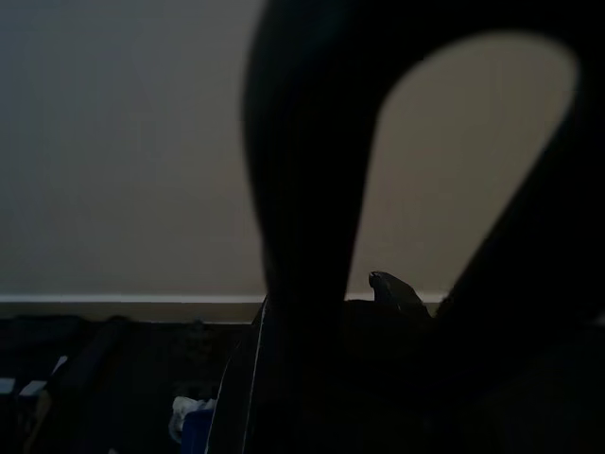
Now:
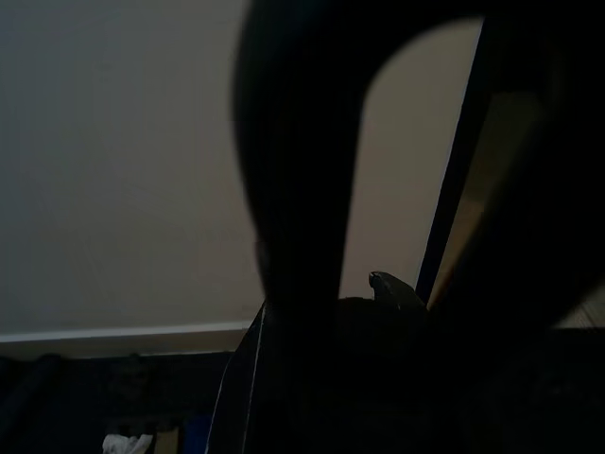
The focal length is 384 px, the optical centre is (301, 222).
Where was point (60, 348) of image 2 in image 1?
[127, 311]
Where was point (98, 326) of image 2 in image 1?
[164, 292]
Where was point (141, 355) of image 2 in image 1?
[204, 322]
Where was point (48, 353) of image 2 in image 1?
[117, 315]
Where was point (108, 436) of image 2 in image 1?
[177, 398]
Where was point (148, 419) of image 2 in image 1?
[215, 384]
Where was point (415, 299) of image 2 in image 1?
on the gripper
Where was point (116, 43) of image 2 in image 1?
out of view
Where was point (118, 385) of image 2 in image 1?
[184, 350]
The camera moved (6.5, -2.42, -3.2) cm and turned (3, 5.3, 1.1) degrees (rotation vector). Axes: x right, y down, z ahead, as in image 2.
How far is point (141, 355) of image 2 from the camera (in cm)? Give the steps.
Match in image 1: (204, 322)
Lens distortion: small
Corrected for the turn = (204, 322) rotated by (-3, -5.3, -1.1) degrees = (166, 349)
Shift in x = 166 - 141 = 25 px
Pixels from centre = 166 - 301 = -135 px
Depth = (focal length · move right - pixels from centre · move ahead) / shift = (384 · 6.5 - (-135) · (-3.2)) / 25 = (2496 - 432) / 25 = 2064 / 25 = 82.6 cm
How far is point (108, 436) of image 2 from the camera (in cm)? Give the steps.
Match in image 1: (177, 398)
Lens distortion: small
Corrected for the turn = (177, 398) rotated by (-3, -5.3, -1.1) degrees = (136, 433)
Shift in x = 136 - 108 = 28 px
Pixels from centre = 136 - 301 = -165 px
Depth = (focal length · move right - pixels from centre · move ahead) / shift = (384 · 6.5 - (-165) · (-3.2)) / 28 = (2496 - 528) / 28 = 1968 / 28 = 70.3 cm
